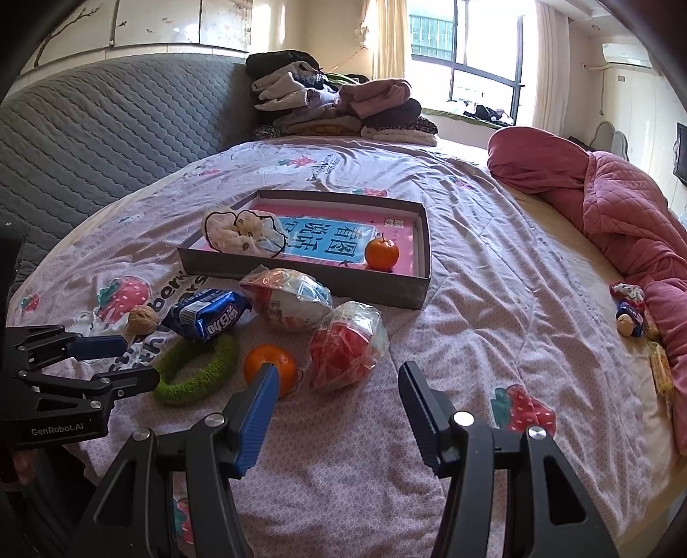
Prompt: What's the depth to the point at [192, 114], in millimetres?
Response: 781 millimetres from the camera.

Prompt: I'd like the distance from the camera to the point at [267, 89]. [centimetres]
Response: Close to 104.4 centimetres.

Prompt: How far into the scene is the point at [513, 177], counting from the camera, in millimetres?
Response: 657 millimetres or so.

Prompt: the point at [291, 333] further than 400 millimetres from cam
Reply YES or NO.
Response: NO

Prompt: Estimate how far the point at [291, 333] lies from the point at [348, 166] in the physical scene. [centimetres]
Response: Roughly 57.6 centimetres.

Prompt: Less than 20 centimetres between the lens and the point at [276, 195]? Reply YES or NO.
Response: NO

